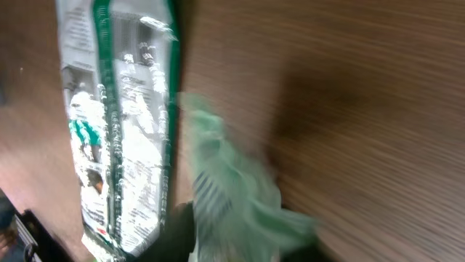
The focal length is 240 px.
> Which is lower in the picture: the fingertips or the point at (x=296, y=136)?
The fingertips
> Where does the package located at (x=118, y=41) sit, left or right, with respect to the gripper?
Left
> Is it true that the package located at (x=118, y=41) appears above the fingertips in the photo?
Yes
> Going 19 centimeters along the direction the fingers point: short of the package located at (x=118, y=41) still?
No
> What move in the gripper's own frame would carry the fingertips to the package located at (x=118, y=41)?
7.9 centimeters left, 6.0 centimeters up and 10.4 centimeters forward
